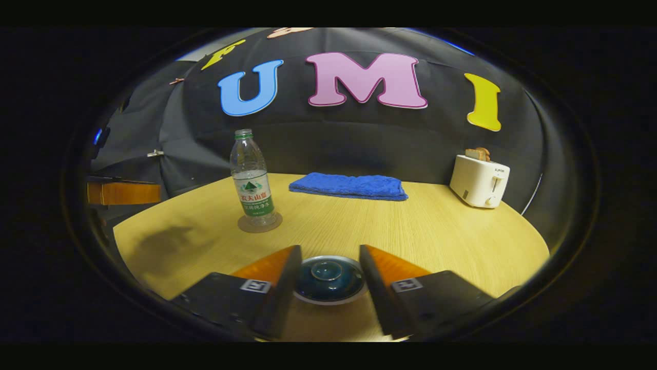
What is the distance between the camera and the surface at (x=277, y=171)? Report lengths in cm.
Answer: Around 62.0 cm
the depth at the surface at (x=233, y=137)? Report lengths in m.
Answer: Around 0.556 m
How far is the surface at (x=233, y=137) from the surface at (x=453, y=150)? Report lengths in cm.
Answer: Around 90.7 cm
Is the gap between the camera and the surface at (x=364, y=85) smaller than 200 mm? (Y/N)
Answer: N
